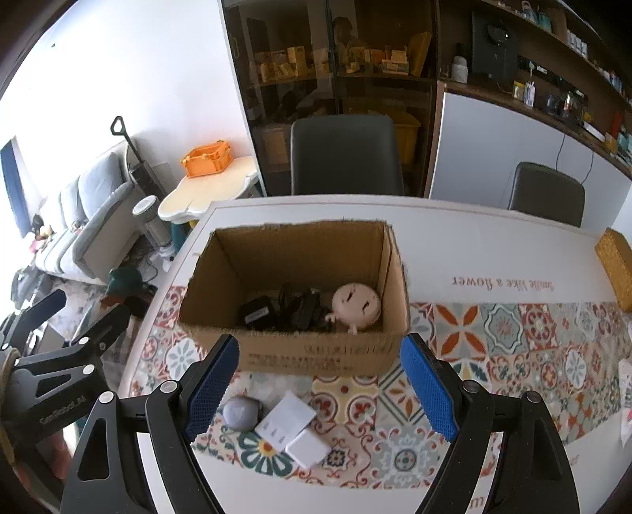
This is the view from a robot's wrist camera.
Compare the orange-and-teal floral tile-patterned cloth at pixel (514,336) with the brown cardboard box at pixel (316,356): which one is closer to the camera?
brown cardboard box

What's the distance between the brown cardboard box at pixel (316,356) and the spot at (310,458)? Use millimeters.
136

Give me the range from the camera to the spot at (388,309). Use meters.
0.295

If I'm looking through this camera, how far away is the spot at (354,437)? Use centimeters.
26.2

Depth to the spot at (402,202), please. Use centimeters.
54.6

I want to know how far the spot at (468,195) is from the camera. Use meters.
0.934

